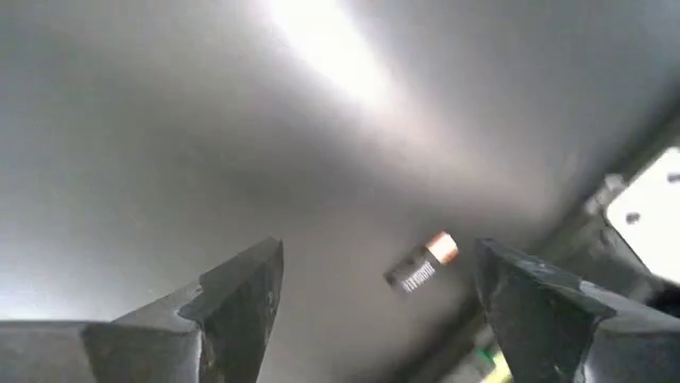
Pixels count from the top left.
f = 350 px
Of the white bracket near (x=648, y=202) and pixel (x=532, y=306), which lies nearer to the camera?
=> Pixel (x=532, y=306) sits closer.
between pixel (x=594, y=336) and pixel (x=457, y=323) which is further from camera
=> It's pixel (x=457, y=323).
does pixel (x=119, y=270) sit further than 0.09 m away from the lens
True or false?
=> True.
